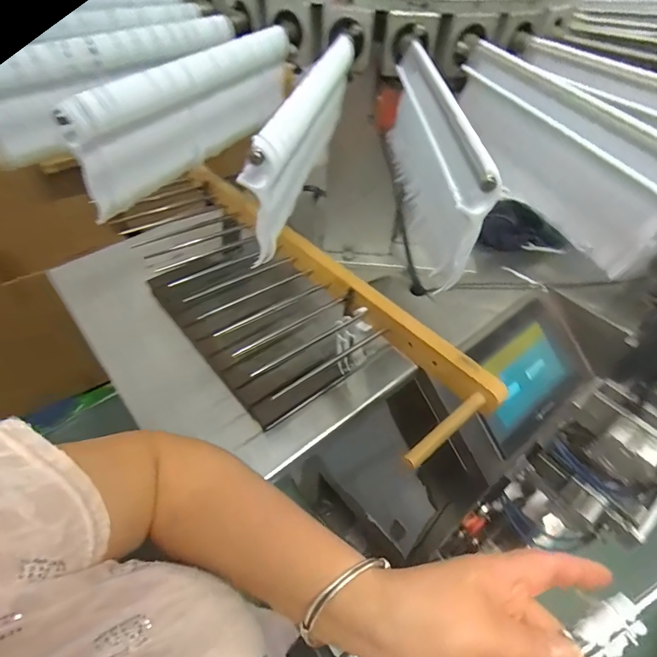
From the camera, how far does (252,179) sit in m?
0.210

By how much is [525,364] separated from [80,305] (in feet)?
2.151

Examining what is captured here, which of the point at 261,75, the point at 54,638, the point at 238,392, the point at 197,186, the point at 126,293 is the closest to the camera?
the point at 54,638

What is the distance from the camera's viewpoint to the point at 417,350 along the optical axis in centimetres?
37.8

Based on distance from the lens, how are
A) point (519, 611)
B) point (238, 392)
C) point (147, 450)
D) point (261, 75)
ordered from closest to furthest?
point (519, 611) < point (147, 450) < point (261, 75) < point (238, 392)

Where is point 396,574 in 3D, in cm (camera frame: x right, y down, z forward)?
(3.9, 14.2, 23.7)

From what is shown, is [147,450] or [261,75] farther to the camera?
[261,75]

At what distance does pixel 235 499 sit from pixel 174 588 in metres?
0.060

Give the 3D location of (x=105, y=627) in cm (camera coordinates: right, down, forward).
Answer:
(-10.7, 14.3, 19.7)

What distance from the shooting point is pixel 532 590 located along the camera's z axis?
0.782 ft

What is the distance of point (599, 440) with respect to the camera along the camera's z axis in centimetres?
69.2

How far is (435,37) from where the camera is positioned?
34.1cm

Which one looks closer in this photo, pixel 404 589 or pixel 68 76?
pixel 404 589

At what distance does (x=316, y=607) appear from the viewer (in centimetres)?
22.9

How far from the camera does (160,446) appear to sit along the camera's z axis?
0.997 feet

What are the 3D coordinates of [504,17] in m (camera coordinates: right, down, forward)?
(0.148, -0.260, 0.346)

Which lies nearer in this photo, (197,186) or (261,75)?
(261,75)

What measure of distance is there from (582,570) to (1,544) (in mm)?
306

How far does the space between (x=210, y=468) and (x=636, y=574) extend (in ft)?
4.873

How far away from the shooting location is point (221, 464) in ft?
0.985

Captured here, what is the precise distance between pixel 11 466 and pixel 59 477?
23 millimetres

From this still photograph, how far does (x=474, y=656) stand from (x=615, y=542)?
852mm

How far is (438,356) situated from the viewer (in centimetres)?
36.4
